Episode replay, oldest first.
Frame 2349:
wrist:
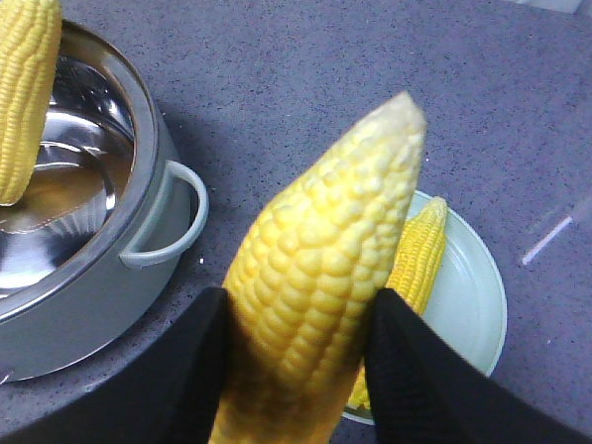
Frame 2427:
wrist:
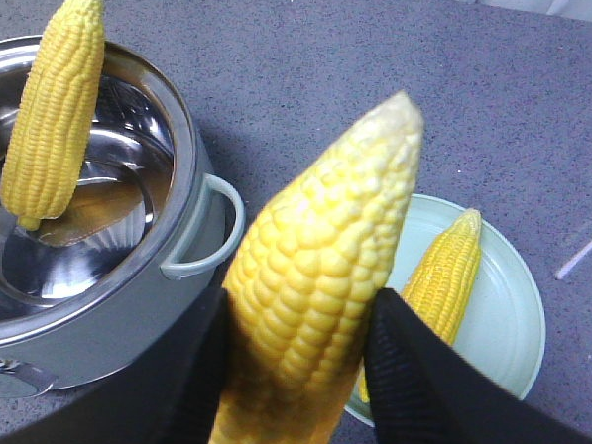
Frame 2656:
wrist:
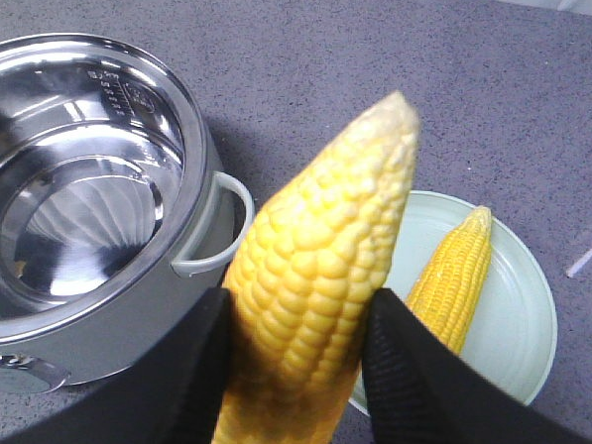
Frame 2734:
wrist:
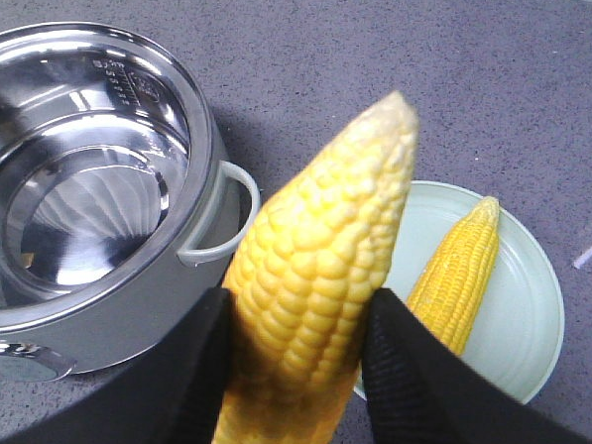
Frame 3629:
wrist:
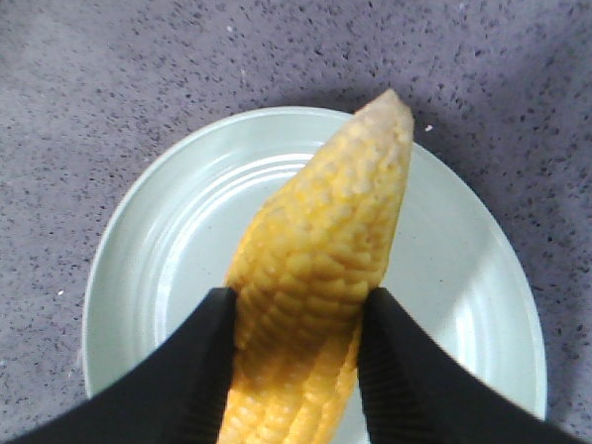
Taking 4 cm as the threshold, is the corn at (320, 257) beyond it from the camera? Yes.
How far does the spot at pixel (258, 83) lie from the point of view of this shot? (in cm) 23.5 cm.
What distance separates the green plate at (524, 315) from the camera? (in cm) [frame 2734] 38.2 cm.
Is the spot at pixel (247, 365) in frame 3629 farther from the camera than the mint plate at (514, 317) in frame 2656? No.
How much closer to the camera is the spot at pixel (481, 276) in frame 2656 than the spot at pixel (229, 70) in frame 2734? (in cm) 15.1 cm.
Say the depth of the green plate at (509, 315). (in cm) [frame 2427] 39.1 cm.
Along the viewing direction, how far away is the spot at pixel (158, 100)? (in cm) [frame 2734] 38.1 cm.
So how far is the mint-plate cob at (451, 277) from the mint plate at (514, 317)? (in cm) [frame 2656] 6.5 cm.
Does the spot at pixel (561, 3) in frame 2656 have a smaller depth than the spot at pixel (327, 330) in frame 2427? No.
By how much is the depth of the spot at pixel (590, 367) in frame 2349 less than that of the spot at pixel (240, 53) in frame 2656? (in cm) 17.2 cm.
